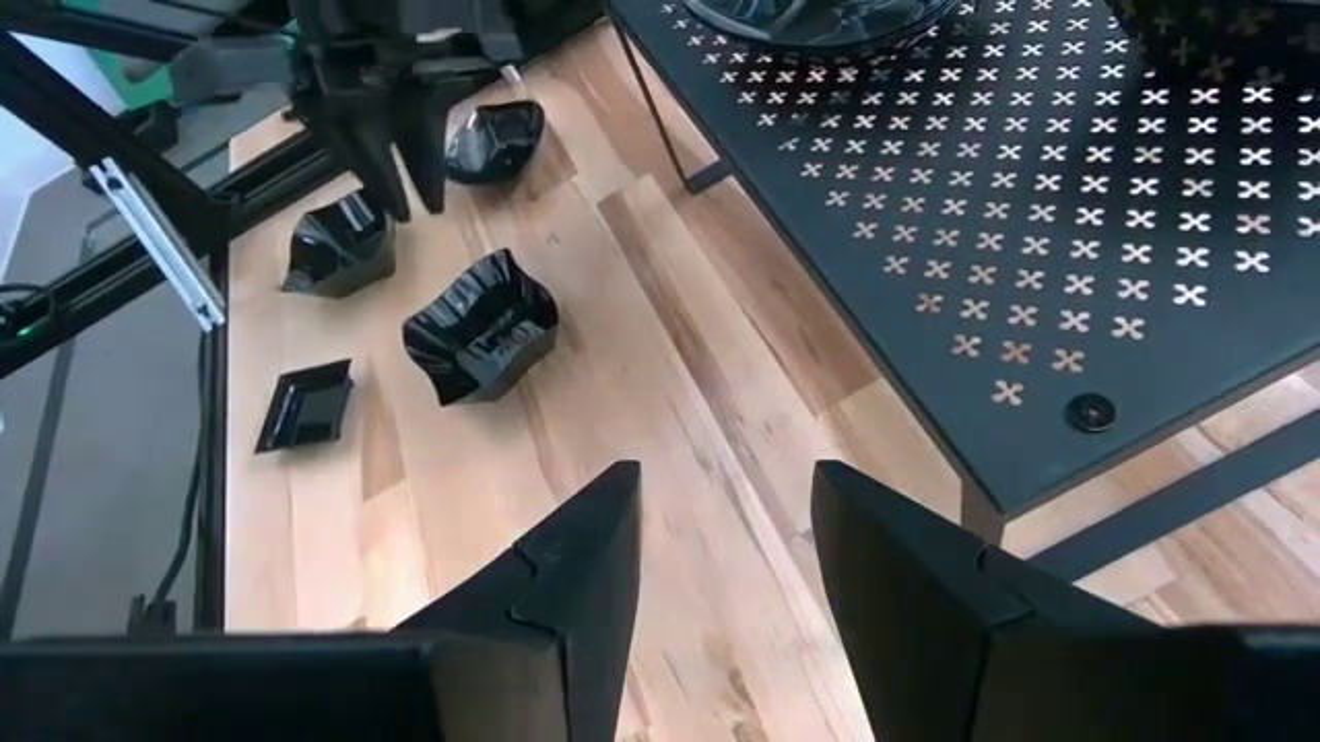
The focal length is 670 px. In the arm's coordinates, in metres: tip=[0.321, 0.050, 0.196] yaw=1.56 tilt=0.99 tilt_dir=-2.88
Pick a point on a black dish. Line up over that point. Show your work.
Black dish: at (479, 336)
Where the gripper would land: (894, 675)
Gap right in the image ≈ -0.216 m
Gap up in the image ≈ 0.207 m
Image right, in the arm's axes = (cos(yaw), sin(yaw)) = (cos(1.56), sin(1.56)) = (0.011, 1.000)
Image up, in the arm's axes = (-sin(yaw), cos(yaw)) = (-1.000, 0.011)
Move = gap right · image right + gap up · image up = -0.216 · (0.011, 1.000) + 0.207 · (-1.000, 0.011) = (-0.209, -0.214) m
Target = tip + move = (0.321, 0.050) + (-0.209, -0.214) = (0.112, -0.164) m
Length of the move = √((-0.209)² + (-0.214)²) = 0.299 m
Already lined up (within 0.02 m)? 0.299 ≥ 0.02, so no
